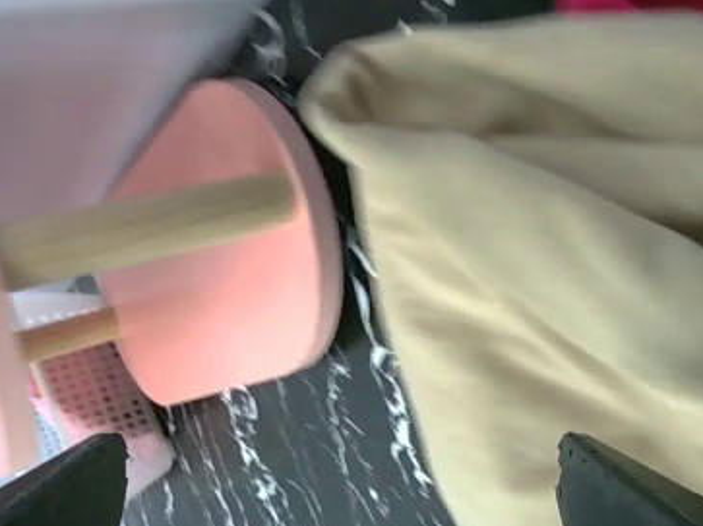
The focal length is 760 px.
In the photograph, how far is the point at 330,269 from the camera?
1.314 feet

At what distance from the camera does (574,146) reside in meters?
0.17

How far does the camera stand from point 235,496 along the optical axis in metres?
0.64

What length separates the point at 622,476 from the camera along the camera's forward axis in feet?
0.36

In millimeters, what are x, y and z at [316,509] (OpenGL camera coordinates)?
(-25, -176, -525)

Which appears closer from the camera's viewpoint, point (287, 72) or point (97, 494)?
point (97, 494)

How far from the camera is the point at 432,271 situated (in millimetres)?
218

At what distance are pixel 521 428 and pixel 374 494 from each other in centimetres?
25.9

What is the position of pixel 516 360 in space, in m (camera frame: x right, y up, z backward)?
(0.047, -0.028, -0.214)

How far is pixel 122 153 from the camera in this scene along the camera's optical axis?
54.3 centimetres

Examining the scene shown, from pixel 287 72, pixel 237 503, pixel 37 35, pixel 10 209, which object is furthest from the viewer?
pixel 237 503

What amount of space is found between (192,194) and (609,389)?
0.23 metres

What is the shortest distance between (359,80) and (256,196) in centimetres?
18.4

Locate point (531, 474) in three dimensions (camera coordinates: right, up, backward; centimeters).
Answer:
(5.3, -6.3, -21.9)

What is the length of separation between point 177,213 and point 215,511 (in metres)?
0.42

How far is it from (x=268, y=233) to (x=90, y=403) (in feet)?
1.20

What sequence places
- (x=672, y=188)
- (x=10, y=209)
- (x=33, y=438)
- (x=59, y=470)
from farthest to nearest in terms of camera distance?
1. (x=10, y=209)
2. (x=33, y=438)
3. (x=672, y=188)
4. (x=59, y=470)

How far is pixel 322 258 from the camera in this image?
39.6 centimetres

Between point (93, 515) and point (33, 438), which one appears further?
point (33, 438)

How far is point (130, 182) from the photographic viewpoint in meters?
0.57

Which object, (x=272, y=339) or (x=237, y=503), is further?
(x=237, y=503)

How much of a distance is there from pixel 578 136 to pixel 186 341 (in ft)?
1.44

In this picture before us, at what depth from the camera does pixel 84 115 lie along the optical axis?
467mm
